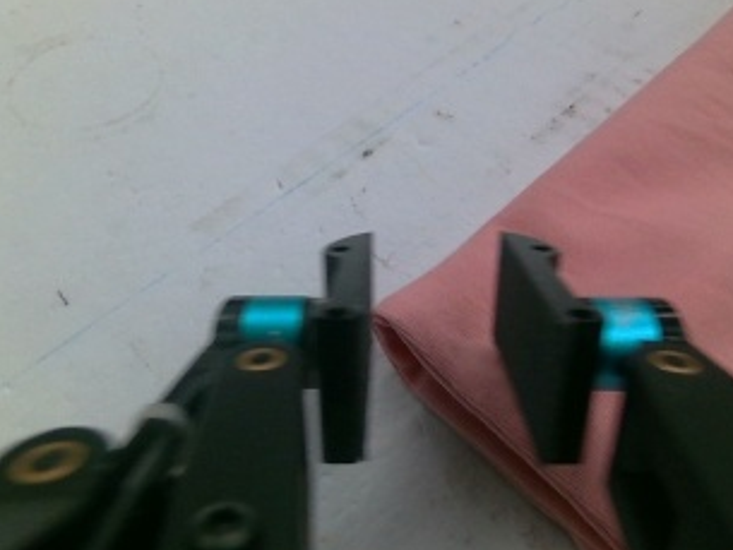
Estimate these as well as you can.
The estimated depth of the point at <198, 54> from the camera is 19.6cm.
From where the picture was taken, the point at <164, 421> is about 6.7cm away.
Of the point at <383, 342> and the point at <150, 109>, nearest the camera position is the point at <383, 342>.
From where the picture was taken, the point at <109, 8> is about 21.0cm away.
